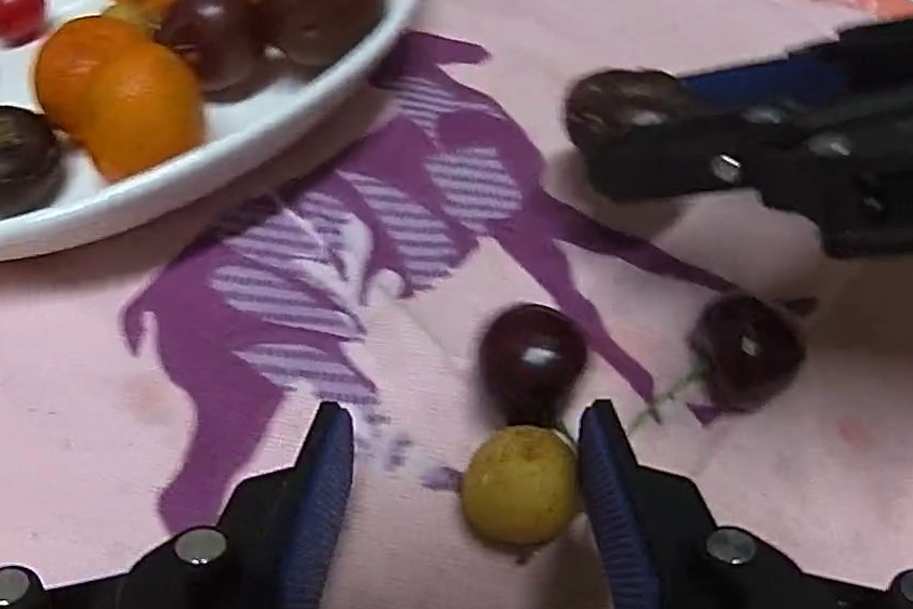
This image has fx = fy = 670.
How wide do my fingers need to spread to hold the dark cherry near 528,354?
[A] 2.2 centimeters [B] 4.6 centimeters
A
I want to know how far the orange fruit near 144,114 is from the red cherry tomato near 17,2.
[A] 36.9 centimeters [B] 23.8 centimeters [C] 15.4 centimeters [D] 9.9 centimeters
C
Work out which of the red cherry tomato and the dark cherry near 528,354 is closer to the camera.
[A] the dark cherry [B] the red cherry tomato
A
